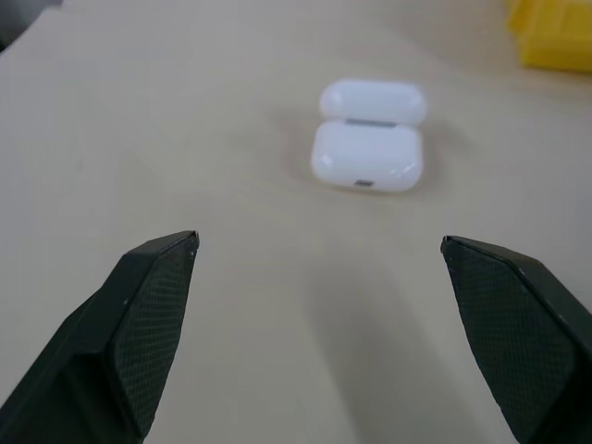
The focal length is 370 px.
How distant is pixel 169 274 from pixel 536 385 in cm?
7.5

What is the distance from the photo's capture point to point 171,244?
83mm

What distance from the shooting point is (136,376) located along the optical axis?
0.064 meters

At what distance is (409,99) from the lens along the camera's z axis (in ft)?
0.573

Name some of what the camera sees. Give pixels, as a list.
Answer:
- white case (367, 155)
- table (185, 138)

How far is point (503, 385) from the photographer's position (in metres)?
0.074

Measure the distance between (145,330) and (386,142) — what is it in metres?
0.137

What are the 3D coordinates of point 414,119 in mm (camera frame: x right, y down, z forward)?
(58, -51, 178)

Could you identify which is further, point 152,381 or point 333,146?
point 333,146

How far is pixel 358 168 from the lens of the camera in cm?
16.8

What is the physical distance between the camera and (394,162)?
165 millimetres

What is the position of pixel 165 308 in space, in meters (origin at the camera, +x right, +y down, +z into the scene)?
(-0.028, 0.018, 0.078)

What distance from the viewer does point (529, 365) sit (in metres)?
0.066

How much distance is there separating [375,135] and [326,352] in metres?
0.101

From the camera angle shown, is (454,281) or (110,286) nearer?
(110,286)

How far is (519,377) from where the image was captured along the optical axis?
2.70 inches

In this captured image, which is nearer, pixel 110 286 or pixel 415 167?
pixel 110 286
